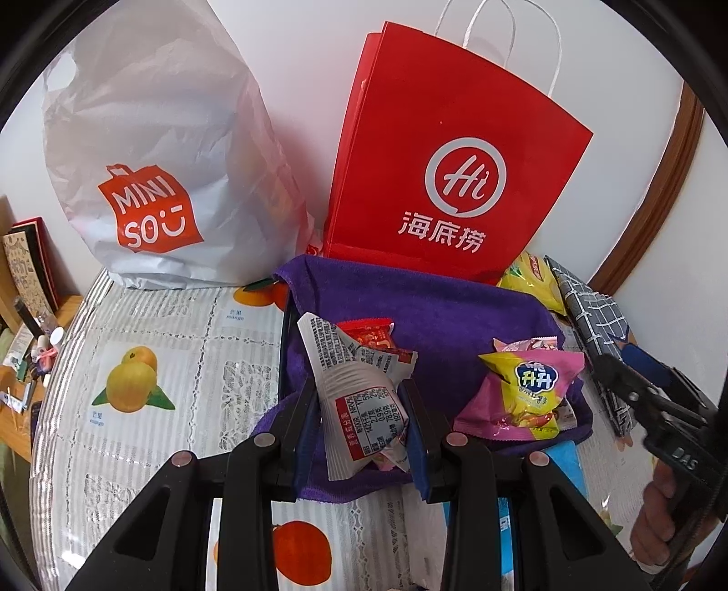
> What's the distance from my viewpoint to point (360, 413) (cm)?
9.2 centimetres
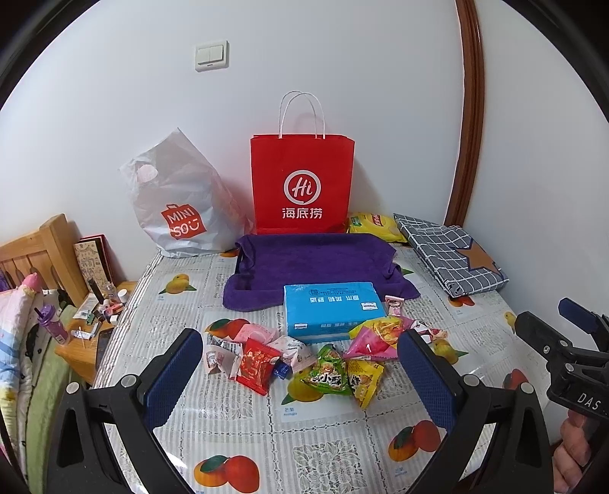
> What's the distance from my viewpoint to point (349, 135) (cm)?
56.7 centimetres
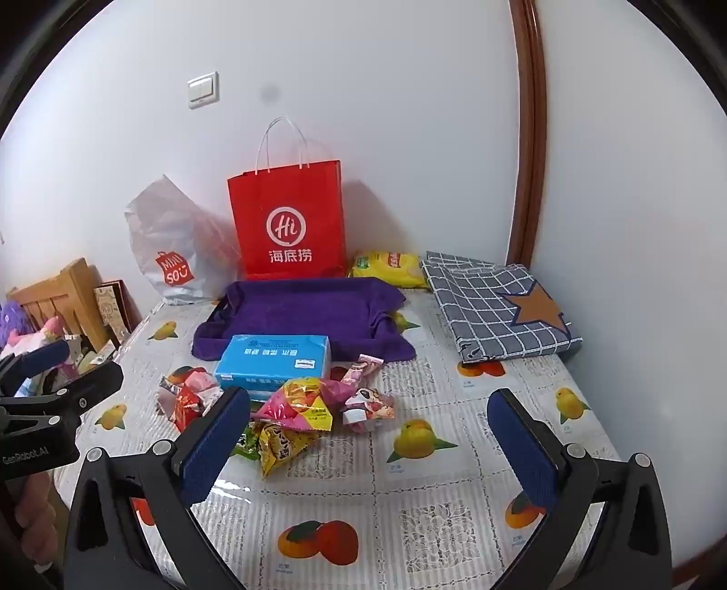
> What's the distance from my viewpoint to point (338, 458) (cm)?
29.6 centimetres
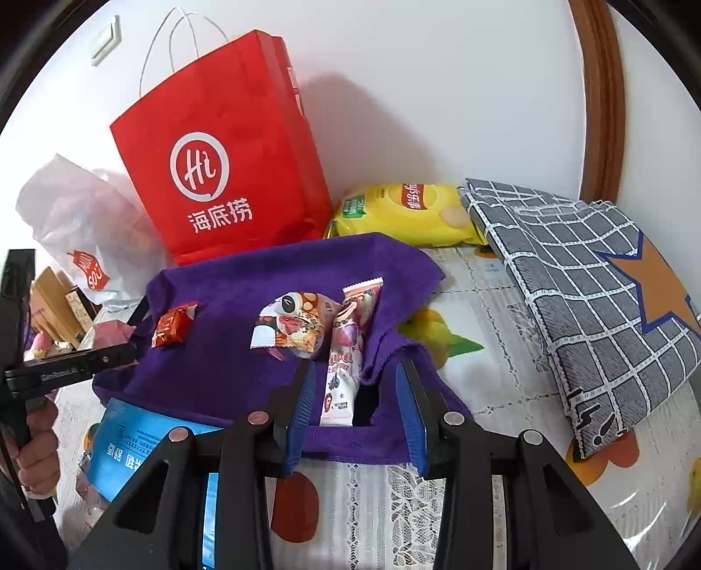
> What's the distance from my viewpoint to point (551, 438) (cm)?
12.9 centimetres
